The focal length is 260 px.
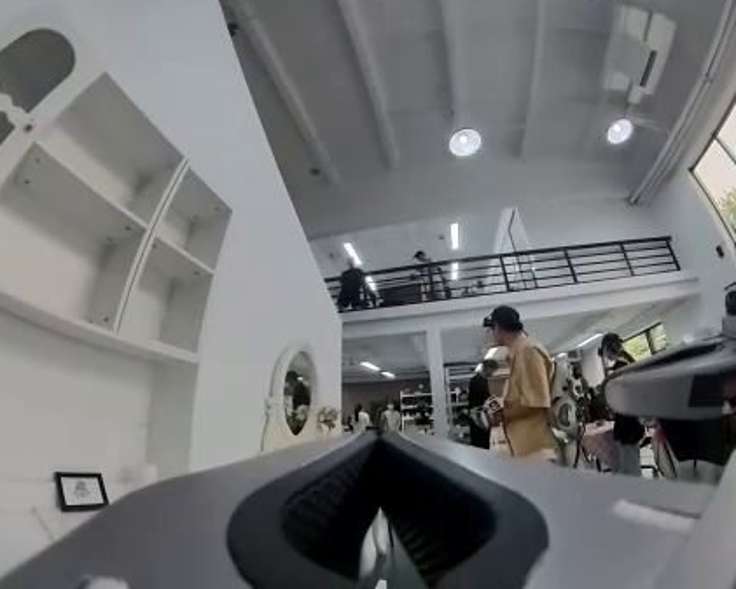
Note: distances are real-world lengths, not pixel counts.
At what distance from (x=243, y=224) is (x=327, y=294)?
1.258 m

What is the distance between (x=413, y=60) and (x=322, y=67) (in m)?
1.593

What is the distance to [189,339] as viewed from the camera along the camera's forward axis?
0.781 metres

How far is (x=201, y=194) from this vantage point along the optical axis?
901 mm

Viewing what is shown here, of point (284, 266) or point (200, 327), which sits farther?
point (284, 266)

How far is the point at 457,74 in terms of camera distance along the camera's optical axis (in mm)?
3801

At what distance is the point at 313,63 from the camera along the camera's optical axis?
3747mm

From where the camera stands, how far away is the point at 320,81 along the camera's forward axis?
403.8cm

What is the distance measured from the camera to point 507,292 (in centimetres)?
433.1

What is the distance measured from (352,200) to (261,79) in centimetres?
306.4

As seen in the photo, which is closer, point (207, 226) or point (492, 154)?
point (207, 226)

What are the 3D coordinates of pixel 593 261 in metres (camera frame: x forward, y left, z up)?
(4.172, -4.401, 0.696)

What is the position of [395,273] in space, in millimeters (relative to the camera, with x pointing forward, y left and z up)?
(5225, -555, 423)

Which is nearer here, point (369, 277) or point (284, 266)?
point (284, 266)

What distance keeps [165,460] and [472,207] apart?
233.91 inches

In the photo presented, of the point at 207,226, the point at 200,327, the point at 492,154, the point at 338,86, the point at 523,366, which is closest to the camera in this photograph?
the point at 200,327

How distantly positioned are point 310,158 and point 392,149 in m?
1.795

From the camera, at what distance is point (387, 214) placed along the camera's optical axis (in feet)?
18.529

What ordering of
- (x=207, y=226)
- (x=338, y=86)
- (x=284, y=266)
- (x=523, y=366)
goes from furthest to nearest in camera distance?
(x=338, y=86) → (x=284, y=266) → (x=523, y=366) → (x=207, y=226)

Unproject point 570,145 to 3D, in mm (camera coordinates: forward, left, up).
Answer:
(4601, -4522, 3424)

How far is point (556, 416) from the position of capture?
3.598ft

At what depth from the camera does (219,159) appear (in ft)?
4.006

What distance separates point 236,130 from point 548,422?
242.8 centimetres
